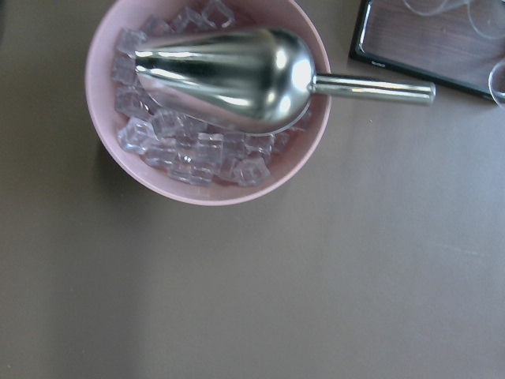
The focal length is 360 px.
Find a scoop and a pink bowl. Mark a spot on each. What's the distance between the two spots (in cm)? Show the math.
Scoop: pixel (249, 80), depth ≈ 29.1 cm
Pink bowl: pixel (127, 13), depth ≈ 29.1 cm
Difference in the image plane ≈ 11.1 cm
Depth difference = 29.1 - 29.1 = 0.0 cm
Distance = sqrt(difference in the image plane^2 + depth difference^2) = sqrt(11.1^2 + 0.0^2) = 11.1 cm
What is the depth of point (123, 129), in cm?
31.7
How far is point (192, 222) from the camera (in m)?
0.390
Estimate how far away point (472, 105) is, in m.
0.440
